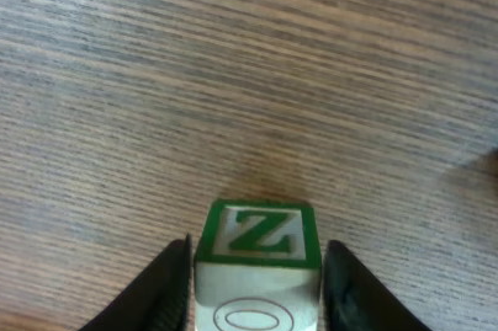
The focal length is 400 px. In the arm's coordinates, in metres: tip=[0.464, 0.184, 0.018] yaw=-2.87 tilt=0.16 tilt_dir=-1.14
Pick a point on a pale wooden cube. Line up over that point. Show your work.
Pale wooden cube: at (257, 251)
Going straight down, the gripper lands at: (256, 260)
Error right in the picture ≈ 0.000 m
Error up in the picture ≈ 0.002 m
Picture right, in the arm's axes = (cos(yaw), sin(yaw)) = (cos(-2.87), sin(-2.87)) = (-0.963, -0.268)
Picture up, in the arm's axes = (-sin(yaw), cos(yaw)) = (0.268, -0.963)
Move = error right × picture right + error up × picture up = 0.000 × (-0.963, -0.268) + 0.002 × (0.268, -0.963) = (0.001, -0.002) m
New position = tip + move = (0.464, 0.184) + (0.001, -0.002) = (0.465, 0.182) m
Length of the move = √(0.001² + (-0.002)²) = 0.002 m
Lined up to begin with (within 0.02 m)? 0.002 < 0.02, so yes
